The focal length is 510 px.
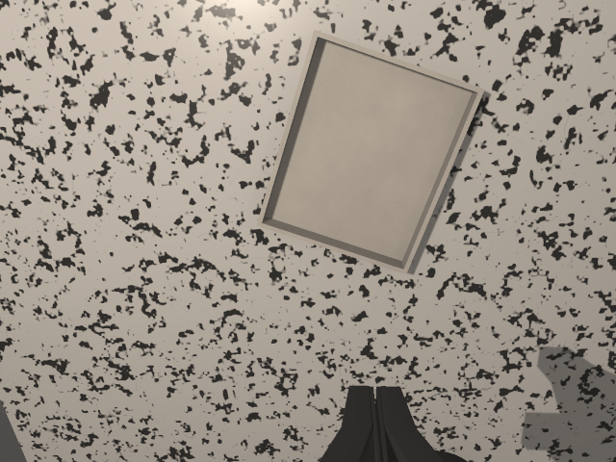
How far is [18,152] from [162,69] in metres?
0.131

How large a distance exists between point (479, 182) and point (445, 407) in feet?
0.657

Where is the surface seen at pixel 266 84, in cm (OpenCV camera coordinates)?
(-2.9, -10.2, 35.7)

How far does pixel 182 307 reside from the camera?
1.393 feet

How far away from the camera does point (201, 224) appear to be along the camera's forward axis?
398 mm

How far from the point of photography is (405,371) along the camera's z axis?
426mm

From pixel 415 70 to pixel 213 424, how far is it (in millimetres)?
347

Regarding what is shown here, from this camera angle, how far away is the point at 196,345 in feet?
1.431

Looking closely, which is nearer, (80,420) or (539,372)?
(539,372)

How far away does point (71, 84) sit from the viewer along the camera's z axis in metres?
0.370

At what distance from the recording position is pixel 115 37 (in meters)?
0.356

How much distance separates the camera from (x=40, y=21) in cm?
35.7

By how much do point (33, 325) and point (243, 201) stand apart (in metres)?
0.220

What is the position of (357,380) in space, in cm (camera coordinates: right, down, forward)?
(4.3, 12.8, 43.4)

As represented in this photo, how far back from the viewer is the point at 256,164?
0.377m

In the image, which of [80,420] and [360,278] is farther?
[80,420]

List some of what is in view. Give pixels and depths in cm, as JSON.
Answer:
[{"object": "tray", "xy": [366, 152], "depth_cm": 36.3}]
